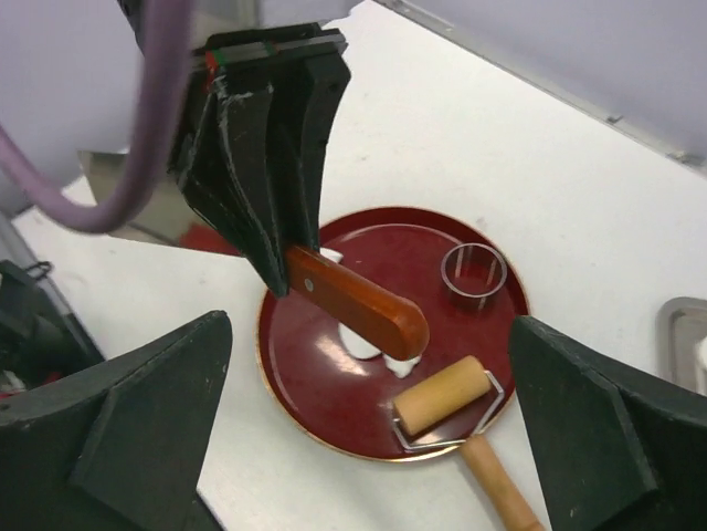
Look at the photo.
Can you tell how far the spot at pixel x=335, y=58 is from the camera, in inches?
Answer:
approximately 8.2 inches
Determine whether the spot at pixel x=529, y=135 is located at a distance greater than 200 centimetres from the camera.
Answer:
no
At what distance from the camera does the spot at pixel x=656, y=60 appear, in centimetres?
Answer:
approximately 58.9 centimetres
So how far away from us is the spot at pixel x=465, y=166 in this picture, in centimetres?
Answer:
approximately 65.7 centimetres
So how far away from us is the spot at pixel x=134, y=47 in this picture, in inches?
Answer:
approximately 28.5 inches
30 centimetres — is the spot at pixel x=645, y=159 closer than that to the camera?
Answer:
no
